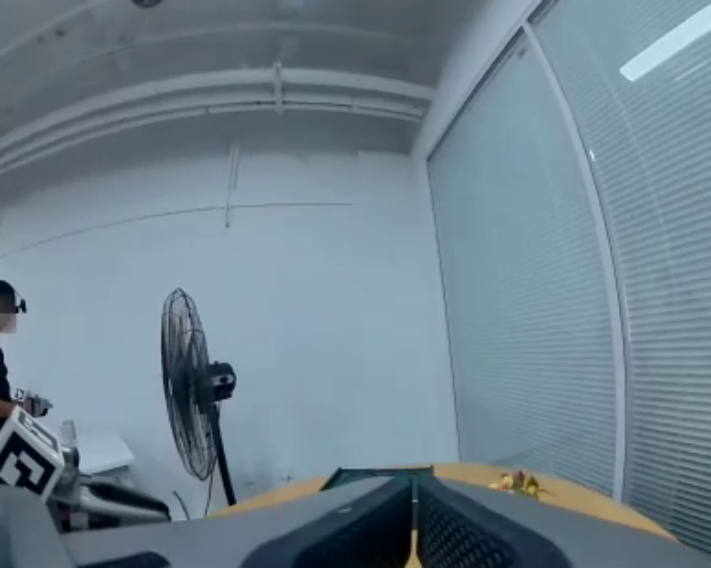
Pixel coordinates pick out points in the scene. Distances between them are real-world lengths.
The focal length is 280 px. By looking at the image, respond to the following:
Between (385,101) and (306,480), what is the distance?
7.436 feet

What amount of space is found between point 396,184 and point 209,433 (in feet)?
6.709

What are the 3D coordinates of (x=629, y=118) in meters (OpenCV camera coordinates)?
(0.735, -0.536, 0.519)

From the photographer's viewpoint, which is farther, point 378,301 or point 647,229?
point 378,301

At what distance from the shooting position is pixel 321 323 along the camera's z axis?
182.7cm

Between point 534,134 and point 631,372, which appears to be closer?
point 631,372

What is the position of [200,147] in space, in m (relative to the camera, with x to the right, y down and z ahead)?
(-1.267, -1.119, 2.139)

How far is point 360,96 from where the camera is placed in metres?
1.863

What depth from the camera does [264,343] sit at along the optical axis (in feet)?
5.817

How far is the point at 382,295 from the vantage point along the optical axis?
1.898 metres

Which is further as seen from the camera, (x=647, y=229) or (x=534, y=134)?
(x=534, y=134)

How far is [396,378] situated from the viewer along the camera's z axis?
1736 millimetres

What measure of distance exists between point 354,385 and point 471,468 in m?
1.158

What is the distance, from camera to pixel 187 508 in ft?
4.670

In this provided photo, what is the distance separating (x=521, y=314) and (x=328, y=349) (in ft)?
3.934

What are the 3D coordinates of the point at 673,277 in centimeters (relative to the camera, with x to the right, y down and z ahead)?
(77.0, -6.3, 41.7)

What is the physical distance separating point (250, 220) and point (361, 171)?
0.918 metres

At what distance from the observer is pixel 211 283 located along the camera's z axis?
185.3 cm

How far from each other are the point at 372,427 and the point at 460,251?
1.239 m

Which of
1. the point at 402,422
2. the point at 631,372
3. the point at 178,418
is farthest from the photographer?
the point at 402,422

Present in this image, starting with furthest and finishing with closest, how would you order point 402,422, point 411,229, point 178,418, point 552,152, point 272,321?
point 411,229 > point 272,321 > point 402,422 > point 178,418 > point 552,152

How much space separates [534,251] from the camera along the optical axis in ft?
3.097

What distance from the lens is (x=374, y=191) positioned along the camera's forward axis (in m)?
2.152
